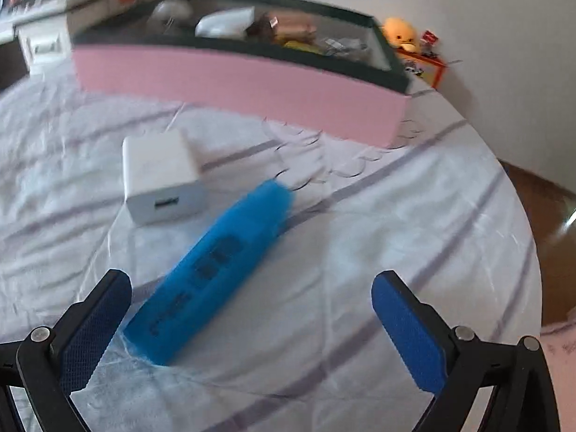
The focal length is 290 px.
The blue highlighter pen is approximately 2.5cm in width.
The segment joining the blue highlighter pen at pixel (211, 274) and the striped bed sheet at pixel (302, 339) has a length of 4.6cm.
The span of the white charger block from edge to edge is 3.8cm.
